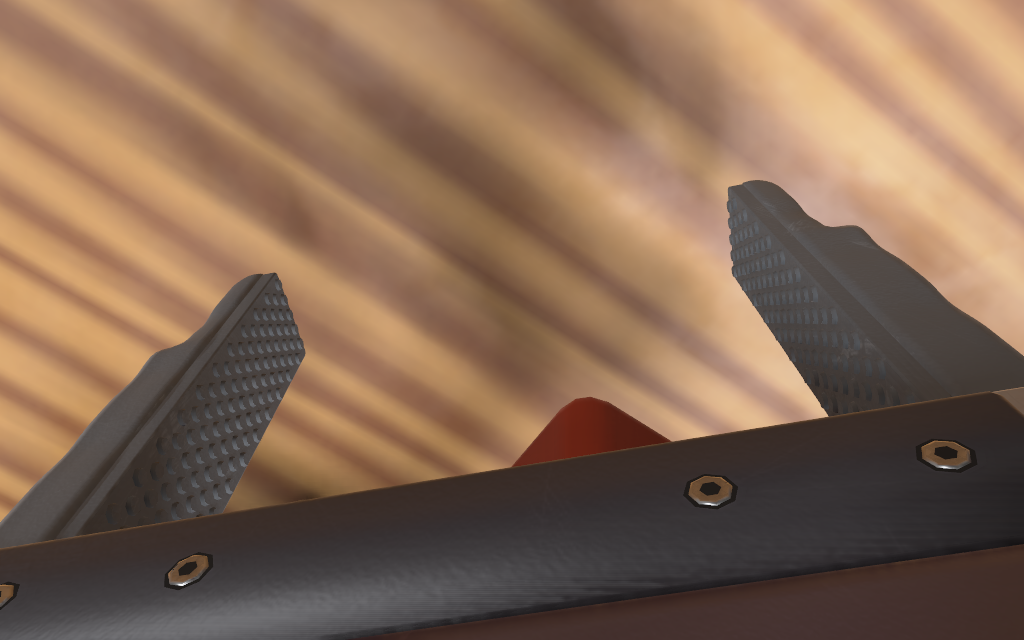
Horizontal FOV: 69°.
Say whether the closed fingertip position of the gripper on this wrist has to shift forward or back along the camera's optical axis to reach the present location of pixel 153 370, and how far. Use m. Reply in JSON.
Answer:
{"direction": "back", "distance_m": 0.041}

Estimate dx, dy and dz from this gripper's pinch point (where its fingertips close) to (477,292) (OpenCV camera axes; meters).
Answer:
(-0.009, 0.003, 0.050)

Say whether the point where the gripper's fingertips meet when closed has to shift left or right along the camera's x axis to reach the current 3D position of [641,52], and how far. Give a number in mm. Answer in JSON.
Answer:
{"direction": "right", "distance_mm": 37}

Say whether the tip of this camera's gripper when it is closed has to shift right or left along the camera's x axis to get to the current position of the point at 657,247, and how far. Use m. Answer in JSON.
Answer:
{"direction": "right", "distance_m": 0.046}

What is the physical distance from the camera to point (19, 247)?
0.779 feet

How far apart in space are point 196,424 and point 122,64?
5.08 inches

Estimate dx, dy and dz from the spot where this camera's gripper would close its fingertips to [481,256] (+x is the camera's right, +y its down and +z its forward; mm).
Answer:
(-8, -8, 45)

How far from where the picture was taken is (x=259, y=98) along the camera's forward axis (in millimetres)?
212

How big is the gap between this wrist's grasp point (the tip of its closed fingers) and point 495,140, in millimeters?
49

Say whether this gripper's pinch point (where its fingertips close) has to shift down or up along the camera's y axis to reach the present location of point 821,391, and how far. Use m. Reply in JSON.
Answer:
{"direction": "down", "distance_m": 0.024}

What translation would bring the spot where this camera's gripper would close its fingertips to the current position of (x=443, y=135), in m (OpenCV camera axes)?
(-0.018, -0.042, 0.029)

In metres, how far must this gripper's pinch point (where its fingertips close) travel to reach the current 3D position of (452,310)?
0.057

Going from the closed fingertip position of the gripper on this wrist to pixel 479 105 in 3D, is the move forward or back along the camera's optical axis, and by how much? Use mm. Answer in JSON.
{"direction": "forward", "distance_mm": 24}

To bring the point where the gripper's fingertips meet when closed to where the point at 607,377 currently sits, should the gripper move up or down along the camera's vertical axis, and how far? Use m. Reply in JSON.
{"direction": "down", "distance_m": 0.031}

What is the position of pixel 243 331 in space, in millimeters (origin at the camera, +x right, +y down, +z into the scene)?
(-58, 2, 160)

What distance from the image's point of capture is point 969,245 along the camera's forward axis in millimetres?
220

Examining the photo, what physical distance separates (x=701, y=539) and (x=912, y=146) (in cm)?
18.7

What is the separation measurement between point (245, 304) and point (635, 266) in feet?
0.381

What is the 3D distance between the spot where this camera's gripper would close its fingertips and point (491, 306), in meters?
0.053

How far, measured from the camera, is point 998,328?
23.1cm
